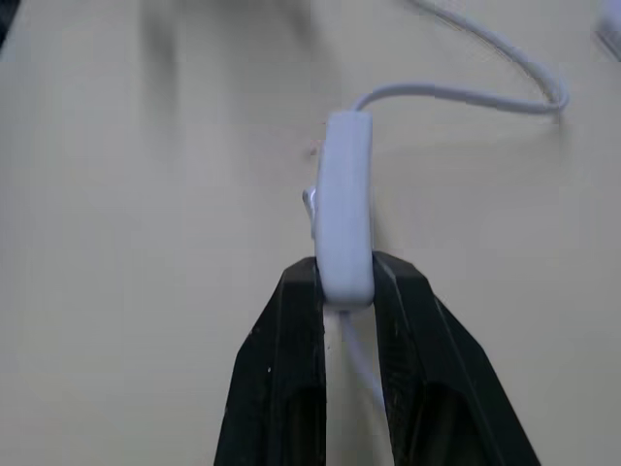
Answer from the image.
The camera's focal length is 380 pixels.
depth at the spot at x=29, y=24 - 8.9 in
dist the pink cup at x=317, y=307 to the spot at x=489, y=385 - not visible
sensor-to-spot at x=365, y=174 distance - 3.9 in
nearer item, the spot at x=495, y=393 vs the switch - the spot at x=495, y=393
